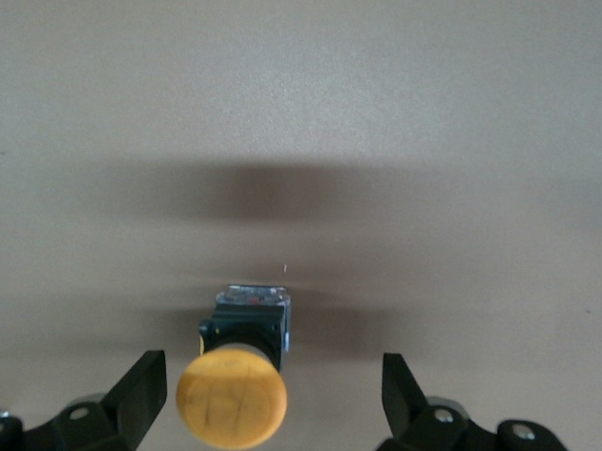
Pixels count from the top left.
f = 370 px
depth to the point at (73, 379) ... 20cm
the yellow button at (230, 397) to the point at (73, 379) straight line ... 14cm
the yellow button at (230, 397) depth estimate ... 12cm
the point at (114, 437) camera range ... 9cm
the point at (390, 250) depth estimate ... 19cm
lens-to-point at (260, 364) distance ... 12cm
